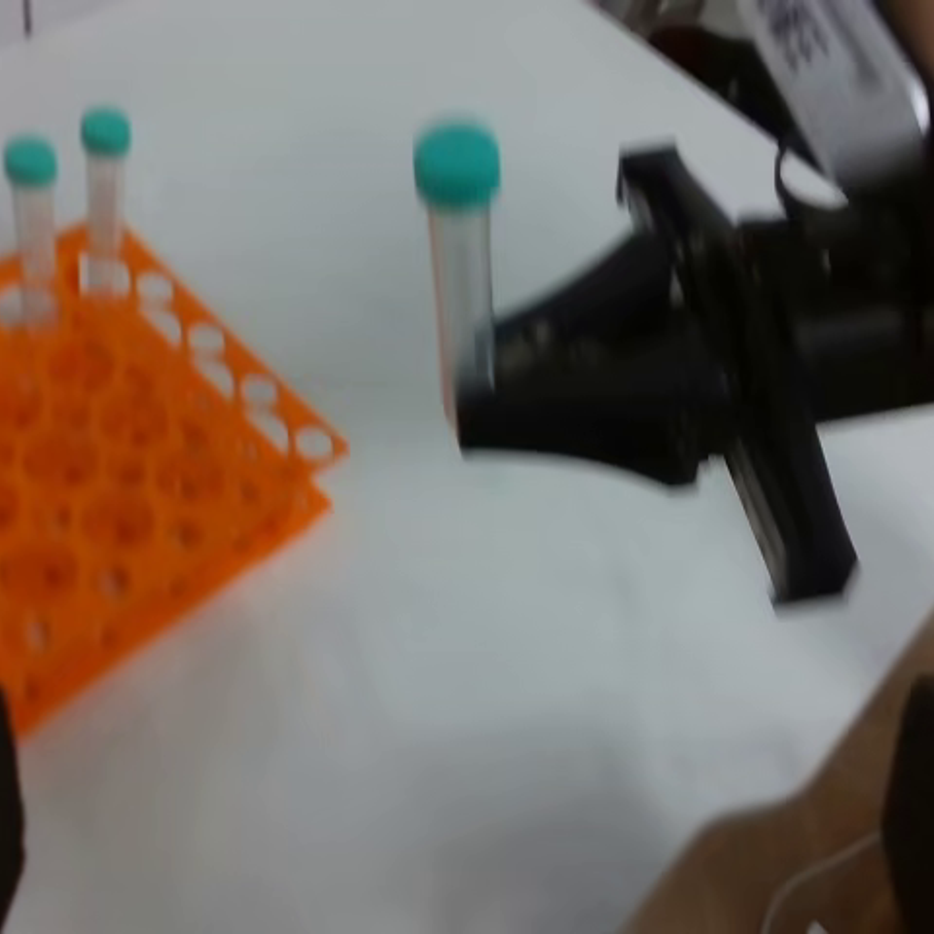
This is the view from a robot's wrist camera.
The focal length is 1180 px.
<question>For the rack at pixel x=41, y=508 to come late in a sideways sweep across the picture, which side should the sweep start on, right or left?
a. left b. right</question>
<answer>b</answer>
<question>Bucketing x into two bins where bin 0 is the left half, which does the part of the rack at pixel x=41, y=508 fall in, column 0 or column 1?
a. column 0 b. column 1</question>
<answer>a</answer>
